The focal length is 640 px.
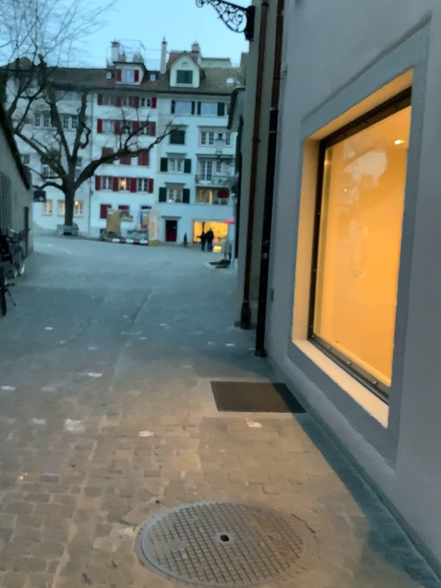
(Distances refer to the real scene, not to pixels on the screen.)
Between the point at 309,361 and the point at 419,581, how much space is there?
2298mm

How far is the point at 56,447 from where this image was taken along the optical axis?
3594 millimetres

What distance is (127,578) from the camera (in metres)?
2.35

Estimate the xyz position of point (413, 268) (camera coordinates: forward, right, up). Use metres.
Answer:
(2.72, 0.82, 0.11)

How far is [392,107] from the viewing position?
342cm

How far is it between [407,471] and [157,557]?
109 centimetres

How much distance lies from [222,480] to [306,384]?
58.5 inches

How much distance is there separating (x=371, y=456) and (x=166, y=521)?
1.08 meters

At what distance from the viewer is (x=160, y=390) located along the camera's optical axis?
4927mm

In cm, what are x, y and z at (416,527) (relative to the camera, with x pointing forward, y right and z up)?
(261, 79, -95)

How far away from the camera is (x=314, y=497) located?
309 centimetres

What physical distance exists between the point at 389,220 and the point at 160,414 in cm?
196

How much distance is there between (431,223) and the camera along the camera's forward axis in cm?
254

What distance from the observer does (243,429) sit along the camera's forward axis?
410 cm

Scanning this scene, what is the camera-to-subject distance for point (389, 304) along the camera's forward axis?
12.4ft

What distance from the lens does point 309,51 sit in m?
4.93

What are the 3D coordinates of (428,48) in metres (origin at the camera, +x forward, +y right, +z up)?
(2.61, 0.86, 1.01)
